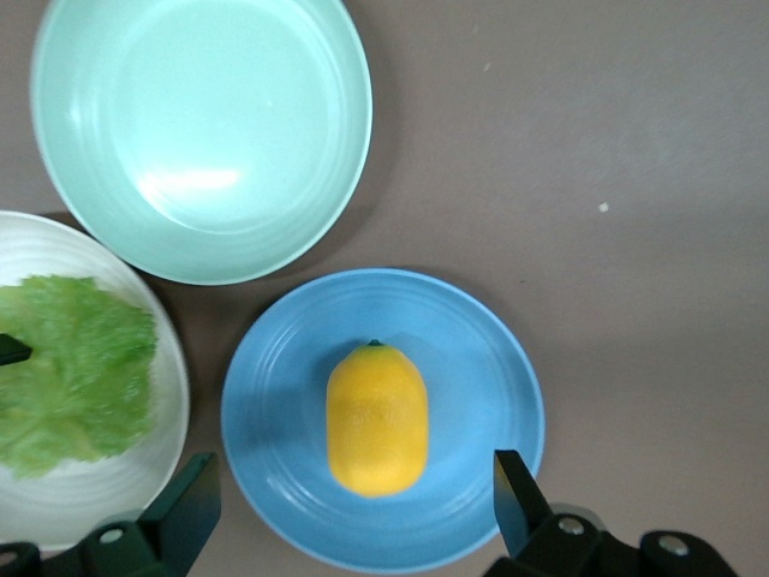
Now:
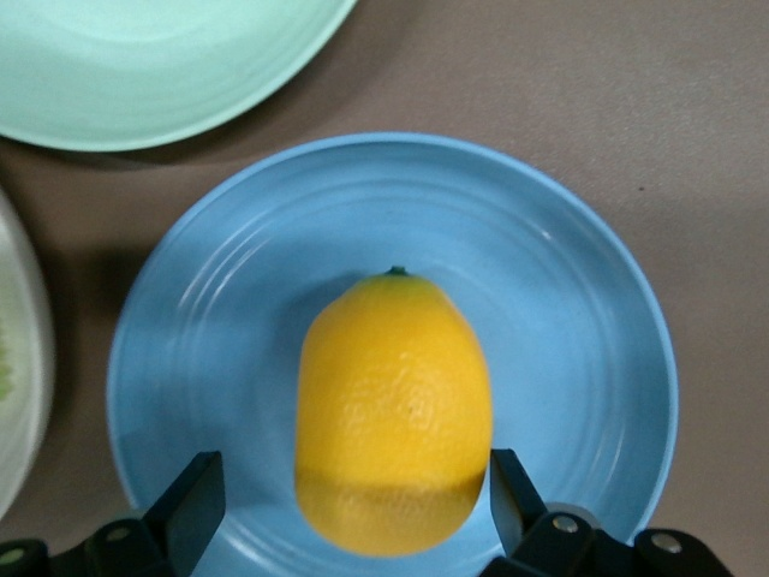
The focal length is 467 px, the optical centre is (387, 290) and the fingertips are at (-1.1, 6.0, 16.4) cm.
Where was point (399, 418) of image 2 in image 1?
[376, 421]
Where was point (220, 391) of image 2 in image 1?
[281, 410]
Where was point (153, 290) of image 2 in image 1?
[242, 357]
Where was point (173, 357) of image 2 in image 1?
[254, 392]
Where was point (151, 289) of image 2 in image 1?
[241, 357]
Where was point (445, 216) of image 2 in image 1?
[405, 304]
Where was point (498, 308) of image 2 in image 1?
[439, 353]
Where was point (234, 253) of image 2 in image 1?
[287, 331]
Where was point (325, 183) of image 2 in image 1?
[335, 291]
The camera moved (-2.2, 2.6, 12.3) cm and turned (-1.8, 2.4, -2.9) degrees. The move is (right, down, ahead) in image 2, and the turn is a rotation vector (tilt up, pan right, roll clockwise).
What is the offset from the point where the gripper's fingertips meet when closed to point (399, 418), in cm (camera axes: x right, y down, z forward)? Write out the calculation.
Match in image 1: (376, 421)
Lens distortion: small
Corrected for the turn = (376, 421) rotated by (1.8, -2.4, 2.9) degrees = (350, 404)
Parallax in x = 350 − 399 = -49 px
Pixels from centre = 350 − 387 = -37 px
Depth = (focal length × move right − pixels from centre × move ahead) / parallax = (467 × (-2.2) − (-37) × 12.3) / (-49) = (-1027.4 − (-455.1)) / (-49) = -572.3 / (-49) = 11.7 cm
Right of the camera = (x − centre x) × depth / focal length = (399 − 387) × 11.7 / 467 = 0.3 cm
Down from the camera = (y − centre y) × depth / focal length = (418 − 290) × 11.7 / 467 = 3.2 cm
From the fingertips = (right, down, depth) − fingertips = (0.3, 3.2, 11.7) − (-1.1, 6.0, 16.4) = (1.4, -2.8, -4.7) cm
Would the fingertips close on that exact spot? no
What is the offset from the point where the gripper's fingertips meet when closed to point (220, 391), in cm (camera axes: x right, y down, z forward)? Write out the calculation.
Match in image 1: (281, 410)
Lens distortion: small
Corrected for the turn = (281, 410) rotated by (1.8, -2.4, 2.9) degrees = (255, 390)
Parallax in x = 255 − 220 = 35 px
Pixels from centre = 255 − 387 = -132 px
Depth = (focal length × move right − pixels from centre × move ahead) / parallax = (467 × (-2.2) − (-132) × 12.3) / 35 = (-1027.4 − (-1623.6)) / 35 = 596.2 / 35 = 17.0 cm
Right of the camera = (x − centre x) × depth / focal length = (220 − 387) × 17.0 / 467 = -6.1 cm
Down from the camera = (y − centre y) × depth / focal length = (391 − 290) × 17.0 / 467 = 3.7 cm
From the fingertips = (right, down, depth) − fingertips = (-6.1, 3.7, 17.0) − (-1.1, 6.0, 16.4) = (-5.0, -2.3, 0.6) cm
Would the fingertips close on that exact spot? no
